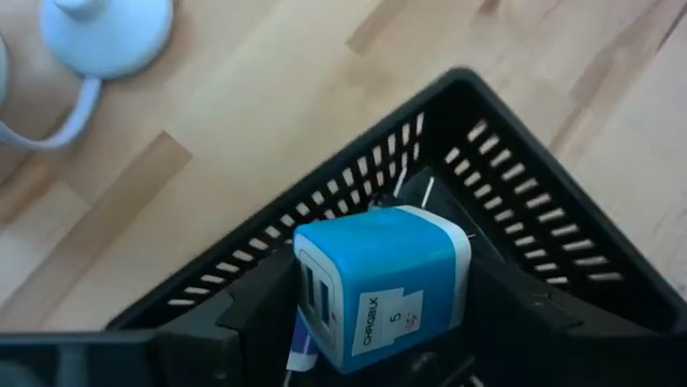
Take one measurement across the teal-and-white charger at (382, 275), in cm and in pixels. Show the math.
Actual size ≈ 3.8 cm
Opposite edges: (367, 211), (400, 352)
Size in the image = √((400 - 367)² + (352 - 211)²) = 145 px
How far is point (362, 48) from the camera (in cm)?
18.4
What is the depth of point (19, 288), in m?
0.17
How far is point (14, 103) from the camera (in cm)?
18.1
